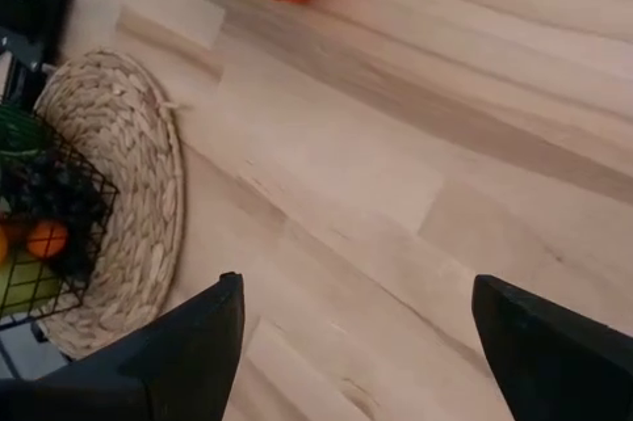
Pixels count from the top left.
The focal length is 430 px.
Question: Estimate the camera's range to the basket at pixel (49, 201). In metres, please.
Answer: It's 0.414 m away.

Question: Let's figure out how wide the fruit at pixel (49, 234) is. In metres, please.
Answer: It measures about 0.041 m.

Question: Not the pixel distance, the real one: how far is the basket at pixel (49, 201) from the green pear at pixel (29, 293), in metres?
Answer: 0.111 m

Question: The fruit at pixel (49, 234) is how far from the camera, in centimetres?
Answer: 44.6 cm.

